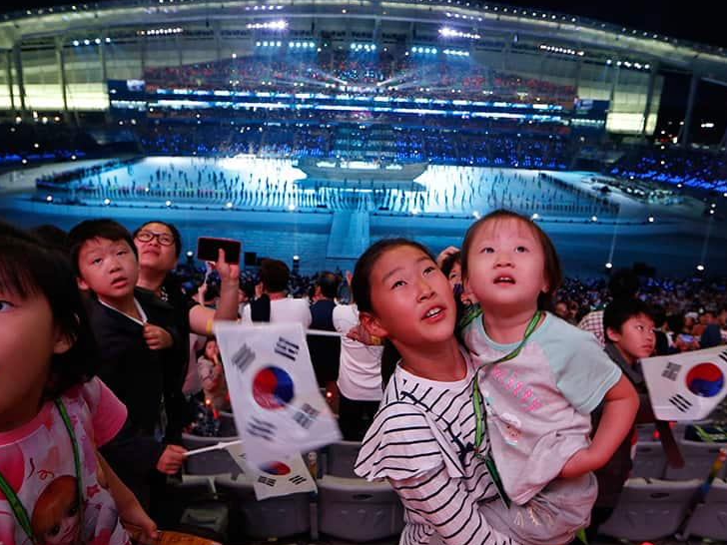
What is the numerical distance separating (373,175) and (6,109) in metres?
20.5

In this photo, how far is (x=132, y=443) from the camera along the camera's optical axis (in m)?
1.44

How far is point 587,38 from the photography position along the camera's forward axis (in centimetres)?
2514

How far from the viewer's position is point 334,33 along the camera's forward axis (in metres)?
26.2

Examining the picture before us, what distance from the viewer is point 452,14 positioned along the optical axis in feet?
78.7

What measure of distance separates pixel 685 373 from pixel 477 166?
25.9 metres

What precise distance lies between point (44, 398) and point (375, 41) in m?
28.4

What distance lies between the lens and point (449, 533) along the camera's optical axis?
993 millimetres

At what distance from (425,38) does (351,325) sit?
91.0ft

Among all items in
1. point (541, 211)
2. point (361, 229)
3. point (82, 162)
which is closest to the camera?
point (361, 229)

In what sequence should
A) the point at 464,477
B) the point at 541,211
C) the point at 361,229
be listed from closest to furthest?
the point at 464,477
the point at 361,229
the point at 541,211

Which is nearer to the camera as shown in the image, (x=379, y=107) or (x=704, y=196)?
(x=704, y=196)

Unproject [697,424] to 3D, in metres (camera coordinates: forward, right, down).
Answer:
(3.81, 2.47, 1.14)

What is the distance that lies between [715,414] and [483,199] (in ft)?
54.7

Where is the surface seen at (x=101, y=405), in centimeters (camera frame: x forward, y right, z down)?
(101, -59, 30)

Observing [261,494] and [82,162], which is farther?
[82,162]

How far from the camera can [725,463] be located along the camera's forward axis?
10.2 ft

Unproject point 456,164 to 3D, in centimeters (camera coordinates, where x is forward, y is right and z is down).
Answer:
(2686, 502, -593)

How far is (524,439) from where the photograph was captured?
3.64ft

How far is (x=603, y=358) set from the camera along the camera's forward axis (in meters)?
1.16

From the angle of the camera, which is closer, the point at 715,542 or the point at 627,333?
the point at 627,333

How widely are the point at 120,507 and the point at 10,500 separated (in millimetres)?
476

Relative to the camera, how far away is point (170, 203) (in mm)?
16622
